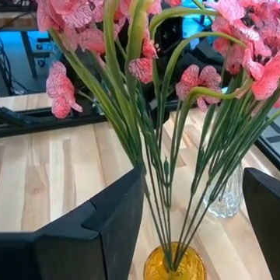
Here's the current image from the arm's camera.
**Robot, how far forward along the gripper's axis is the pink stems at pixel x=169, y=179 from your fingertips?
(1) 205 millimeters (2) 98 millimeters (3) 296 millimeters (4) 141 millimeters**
(2)

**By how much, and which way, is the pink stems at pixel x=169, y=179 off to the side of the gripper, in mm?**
Left 16 millimeters

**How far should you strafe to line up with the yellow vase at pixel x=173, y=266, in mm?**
Left 13 millimeters

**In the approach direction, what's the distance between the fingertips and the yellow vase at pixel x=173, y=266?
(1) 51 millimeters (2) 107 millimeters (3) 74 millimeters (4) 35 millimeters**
(2)

